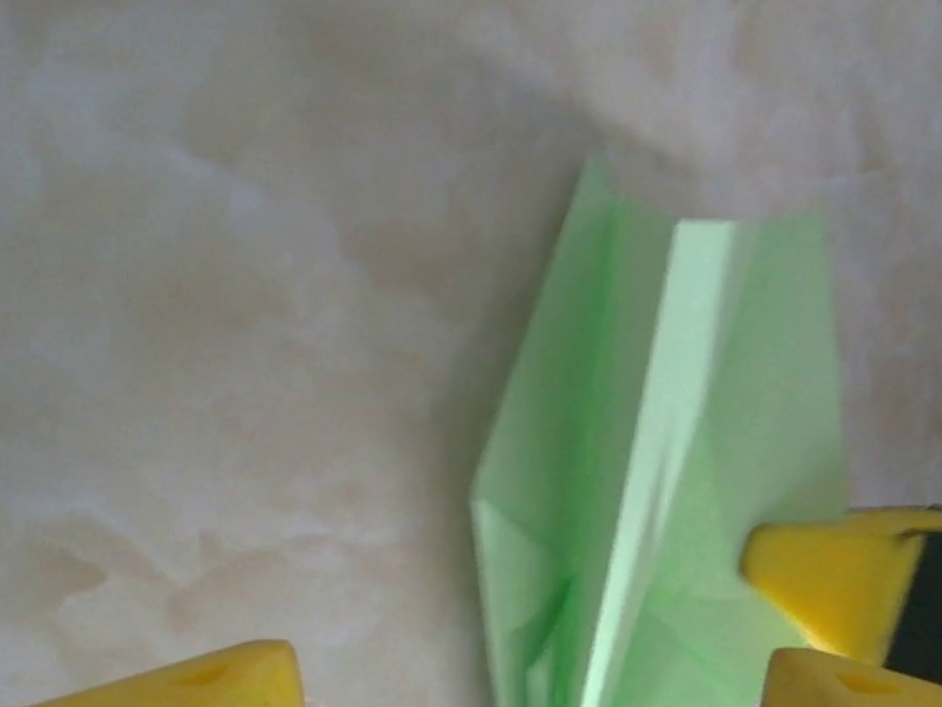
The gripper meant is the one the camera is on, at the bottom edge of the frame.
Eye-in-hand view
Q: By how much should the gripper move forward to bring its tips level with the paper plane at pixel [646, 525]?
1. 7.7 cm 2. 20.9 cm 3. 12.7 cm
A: 1. 7.7 cm
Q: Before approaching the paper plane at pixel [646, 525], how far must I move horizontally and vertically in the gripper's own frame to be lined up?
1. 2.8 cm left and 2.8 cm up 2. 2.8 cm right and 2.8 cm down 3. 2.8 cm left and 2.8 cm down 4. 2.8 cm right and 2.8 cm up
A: 2. 2.8 cm right and 2.8 cm down
